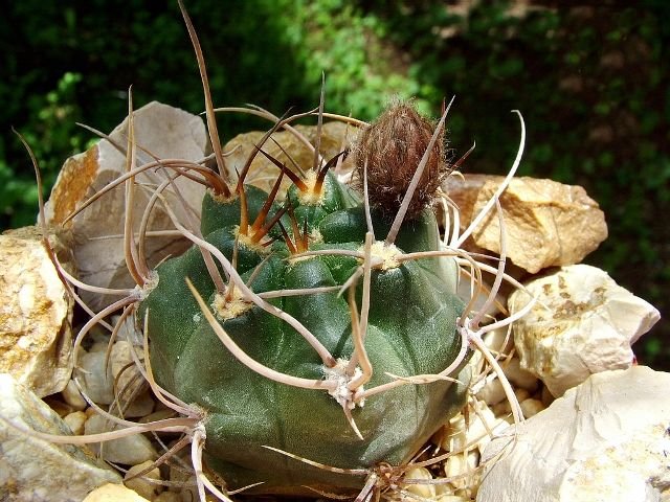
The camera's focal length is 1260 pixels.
The segment joining the jagged rock at pixel [111, 206] and the small pebble at pixel [120, 446] has a length of 6.9 centimeters.
The range from the camera to pixel [568, 414] is 27.5 centimeters.
The camera sees the brown fuzzy tuft at pixel [400, 159] at a depth of 25.0 centimeters.
The estimated depth of the jagged rock at pixel [111, 206] from the camera is 32.6 centimeters.
